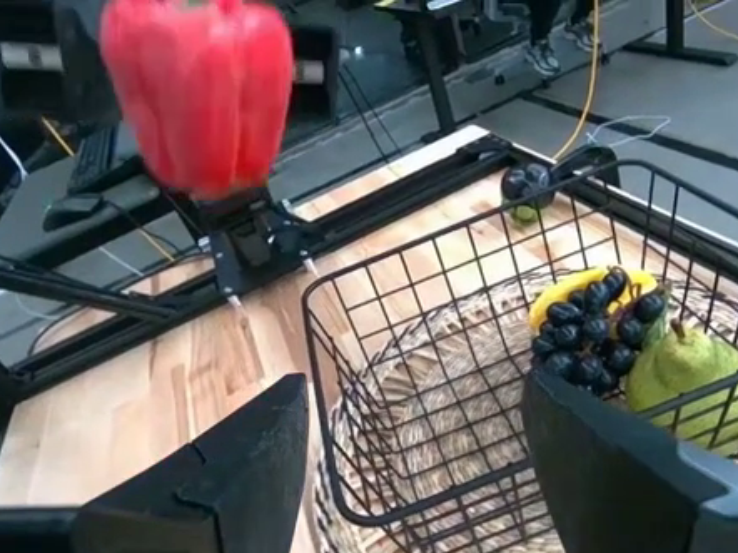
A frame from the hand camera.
Operator: A gripper sweeps horizontally across the image from the left edge to the right edge. Which does it pass first, the yellow banana at (x=575, y=281) or the red pepper at (x=197, y=57)?
(A) the yellow banana (B) the red pepper
Robot: (B) the red pepper
Operator: Suppose you trimmed away the left half of the picture. Would most of the red pepper at (x=197, y=57) remain?
(A) no (B) yes
Robot: (A) no
Operator: Is it correct to say that the red pepper at (x=197, y=57) sits nearer to the camera than the yellow banana at (x=575, y=281)?
(A) yes (B) no
Robot: (A) yes
Operator: For a loop over y counting down from height-1 in top-left-origin pixel coordinates, which is reached first, the yellow banana at (x=575, y=281) or the red pepper at (x=197, y=57)?
(A) the yellow banana (B) the red pepper
Robot: (A) the yellow banana
